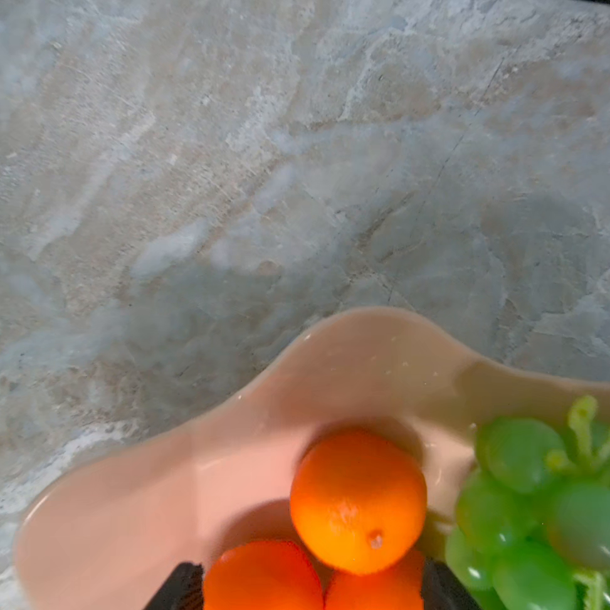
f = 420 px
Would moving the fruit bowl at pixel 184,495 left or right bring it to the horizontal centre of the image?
Right.
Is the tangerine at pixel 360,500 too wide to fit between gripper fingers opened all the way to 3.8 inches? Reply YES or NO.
NO.
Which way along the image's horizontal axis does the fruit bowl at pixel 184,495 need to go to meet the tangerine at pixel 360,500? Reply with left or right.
Right.
